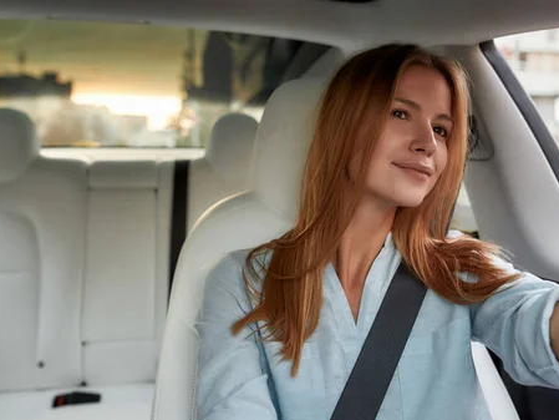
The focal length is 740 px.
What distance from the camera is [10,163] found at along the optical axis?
243 cm

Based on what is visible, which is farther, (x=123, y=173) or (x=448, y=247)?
(x=123, y=173)

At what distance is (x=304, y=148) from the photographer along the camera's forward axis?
145 centimetres

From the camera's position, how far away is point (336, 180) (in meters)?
1.30

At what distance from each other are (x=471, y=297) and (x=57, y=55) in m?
2.28

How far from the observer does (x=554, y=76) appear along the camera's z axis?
6.38 ft

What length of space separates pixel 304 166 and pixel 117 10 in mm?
1141

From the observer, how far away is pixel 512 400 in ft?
5.76

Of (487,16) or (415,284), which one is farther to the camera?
(487,16)

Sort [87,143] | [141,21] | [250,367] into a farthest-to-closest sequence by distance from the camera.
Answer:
[87,143]
[141,21]
[250,367]

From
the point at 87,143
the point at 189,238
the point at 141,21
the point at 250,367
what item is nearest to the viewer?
the point at 250,367

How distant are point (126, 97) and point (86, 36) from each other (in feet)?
1.08

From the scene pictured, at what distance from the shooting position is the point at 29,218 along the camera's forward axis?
2458mm

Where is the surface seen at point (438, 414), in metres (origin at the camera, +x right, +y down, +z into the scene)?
(0.26, 0.34, 1.20)

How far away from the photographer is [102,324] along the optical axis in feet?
8.09

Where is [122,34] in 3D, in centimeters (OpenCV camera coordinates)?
(-58, -65, 275)

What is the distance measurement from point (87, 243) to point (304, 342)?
1.45 metres

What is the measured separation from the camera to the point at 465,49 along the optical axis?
1961 millimetres

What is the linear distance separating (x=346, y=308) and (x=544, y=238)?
2.81 ft

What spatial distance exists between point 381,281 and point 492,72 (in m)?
0.94

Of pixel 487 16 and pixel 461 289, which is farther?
pixel 487 16

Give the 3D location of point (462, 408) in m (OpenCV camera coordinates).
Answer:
(0.31, 0.33, 1.22)

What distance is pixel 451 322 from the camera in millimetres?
1248
